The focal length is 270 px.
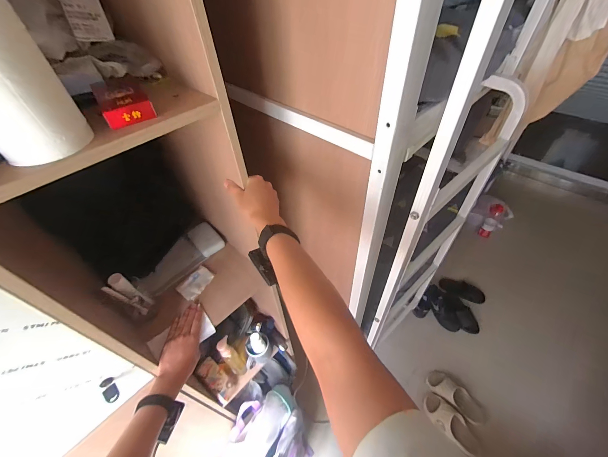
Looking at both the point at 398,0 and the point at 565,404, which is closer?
the point at 398,0

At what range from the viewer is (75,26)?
17.11 inches

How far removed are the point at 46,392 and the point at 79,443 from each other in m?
0.18

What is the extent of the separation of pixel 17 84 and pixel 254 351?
0.98 metres

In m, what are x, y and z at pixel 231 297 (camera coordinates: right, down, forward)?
(-0.192, 0.184, 0.710)

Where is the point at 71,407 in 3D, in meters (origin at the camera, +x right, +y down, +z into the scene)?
(-0.408, 0.313, 0.466)

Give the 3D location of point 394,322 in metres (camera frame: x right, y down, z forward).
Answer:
(0.411, 0.429, 1.213)

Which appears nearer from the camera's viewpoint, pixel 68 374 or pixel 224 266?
pixel 68 374

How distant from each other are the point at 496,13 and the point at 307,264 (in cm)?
32.9

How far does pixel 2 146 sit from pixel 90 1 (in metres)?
0.33

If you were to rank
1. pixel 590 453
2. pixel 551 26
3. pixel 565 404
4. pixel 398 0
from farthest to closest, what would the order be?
pixel 565 404 → pixel 590 453 → pixel 551 26 → pixel 398 0

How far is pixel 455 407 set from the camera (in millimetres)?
1333

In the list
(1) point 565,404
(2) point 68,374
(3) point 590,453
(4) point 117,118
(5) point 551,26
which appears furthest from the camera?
(1) point 565,404

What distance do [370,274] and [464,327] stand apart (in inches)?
54.07

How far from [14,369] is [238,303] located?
1.352 ft

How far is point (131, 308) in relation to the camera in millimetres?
671

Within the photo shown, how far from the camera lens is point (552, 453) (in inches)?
57.66

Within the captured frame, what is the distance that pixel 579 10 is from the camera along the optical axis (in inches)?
23.07

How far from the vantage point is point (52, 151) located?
0.29m

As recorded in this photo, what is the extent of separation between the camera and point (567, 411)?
1505mm

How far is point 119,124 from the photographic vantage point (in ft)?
1.10

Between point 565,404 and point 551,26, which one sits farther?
point 565,404

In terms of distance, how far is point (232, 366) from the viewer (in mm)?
988
